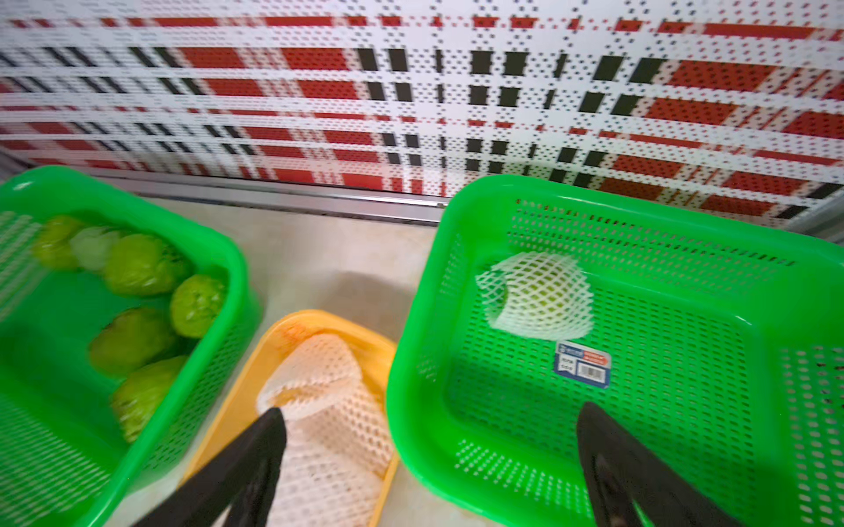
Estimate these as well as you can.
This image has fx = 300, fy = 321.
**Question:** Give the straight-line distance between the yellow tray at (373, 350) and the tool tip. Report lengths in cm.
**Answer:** 20.5cm from the fingertips.

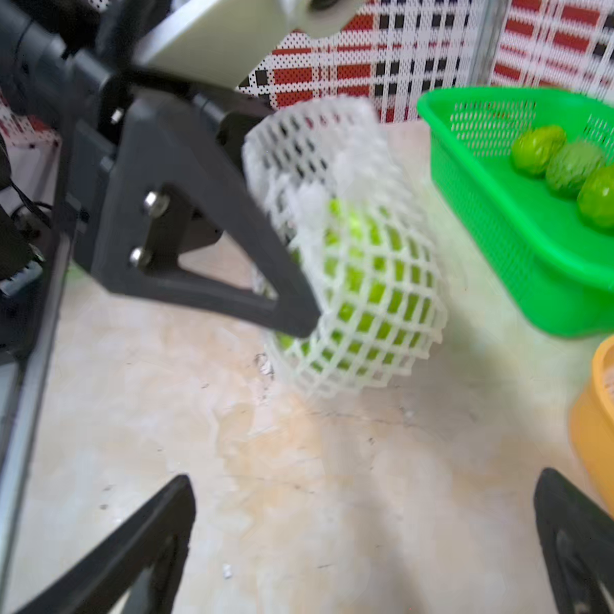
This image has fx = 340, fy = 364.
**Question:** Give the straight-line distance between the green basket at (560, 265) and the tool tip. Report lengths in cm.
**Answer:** 21.2cm from the fingertips.

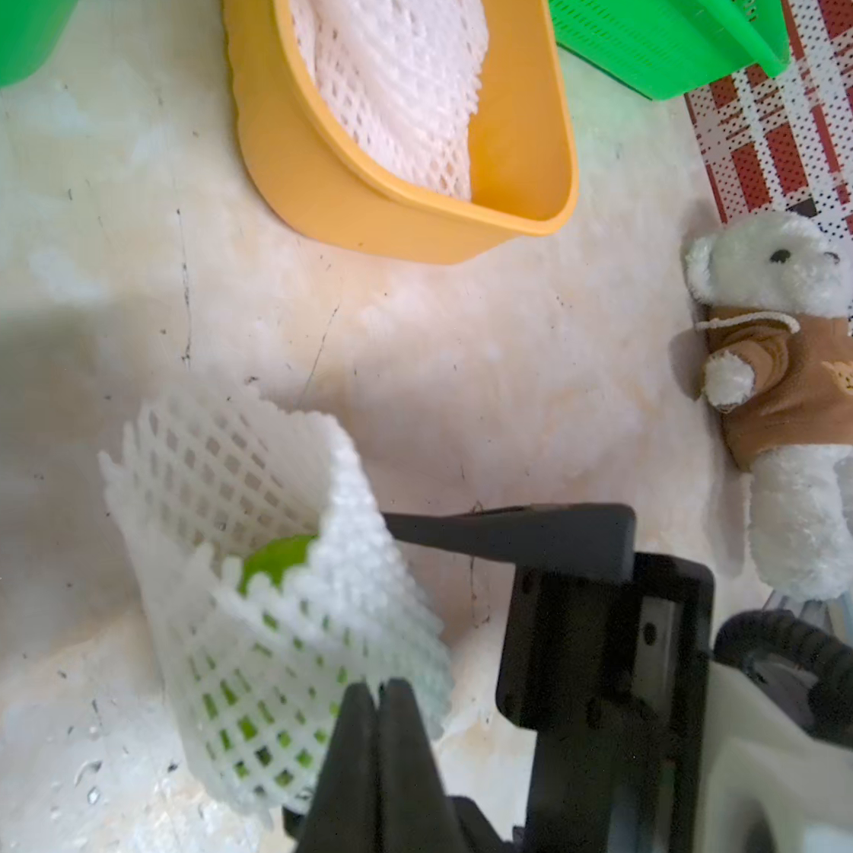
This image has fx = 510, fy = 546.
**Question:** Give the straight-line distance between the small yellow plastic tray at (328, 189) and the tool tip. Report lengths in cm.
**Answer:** 16.2cm from the fingertips.

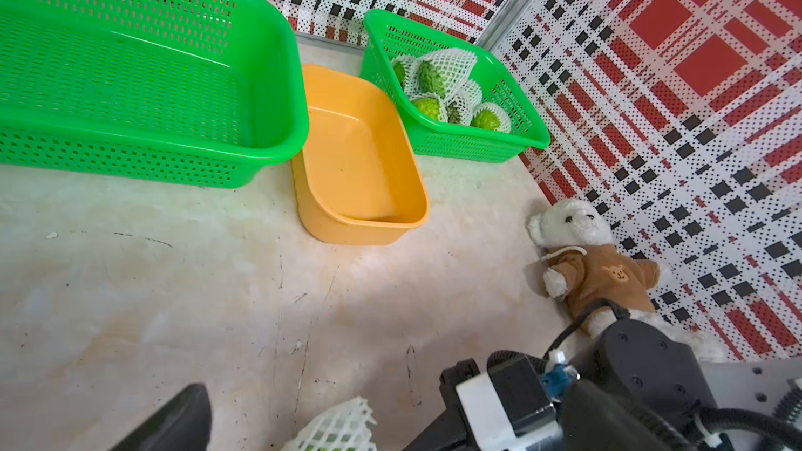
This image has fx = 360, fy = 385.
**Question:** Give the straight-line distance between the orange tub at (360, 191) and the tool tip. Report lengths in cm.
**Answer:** 40.8cm from the fingertips.

